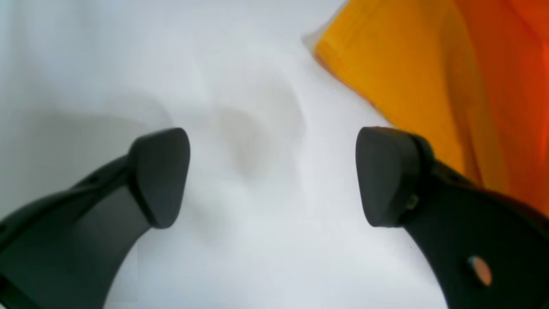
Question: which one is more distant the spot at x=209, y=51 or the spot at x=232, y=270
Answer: the spot at x=209, y=51

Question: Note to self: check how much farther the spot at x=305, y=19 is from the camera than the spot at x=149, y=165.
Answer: about 4.2 inches

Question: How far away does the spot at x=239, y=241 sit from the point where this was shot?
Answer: about 5.6 inches

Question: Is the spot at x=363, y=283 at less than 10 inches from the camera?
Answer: yes

